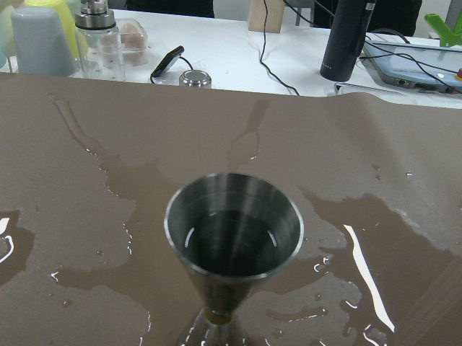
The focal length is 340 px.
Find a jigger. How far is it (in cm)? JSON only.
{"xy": [234, 228], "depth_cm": 13.8}
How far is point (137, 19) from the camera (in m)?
0.96
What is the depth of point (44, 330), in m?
0.19
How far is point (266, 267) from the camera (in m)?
0.13
